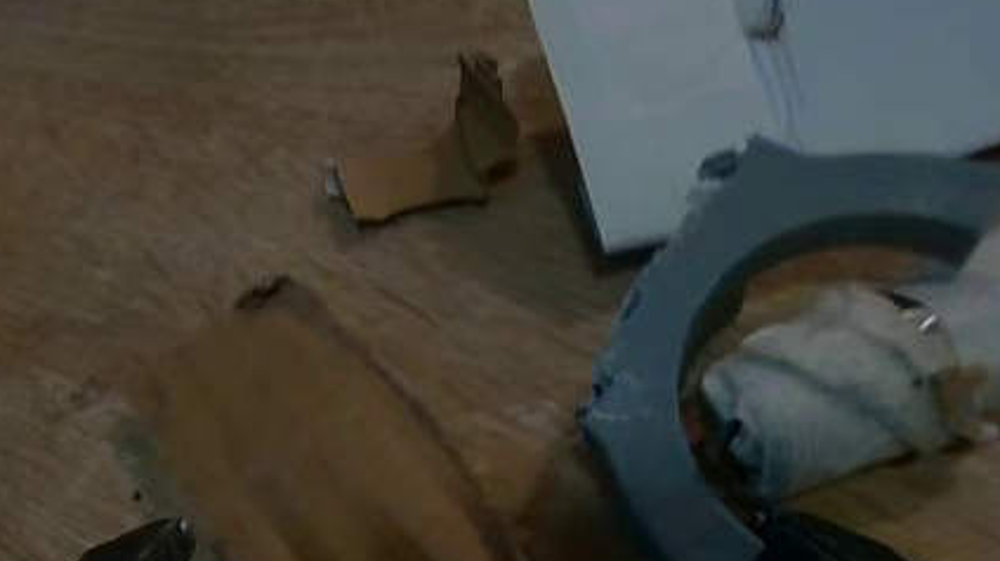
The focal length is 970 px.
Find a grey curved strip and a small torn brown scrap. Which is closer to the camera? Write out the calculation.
Grey curved strip: pixel (788, 203), depth ≈ 11.2 cm
Small torn brown scrap: pixel (454, 168), depth ≈ 15.8 cm
Comparison: 11.2 < 15.8
Answer: grey curved strip
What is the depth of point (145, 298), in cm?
16.4
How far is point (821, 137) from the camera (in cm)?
12.6
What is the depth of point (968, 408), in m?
0.104
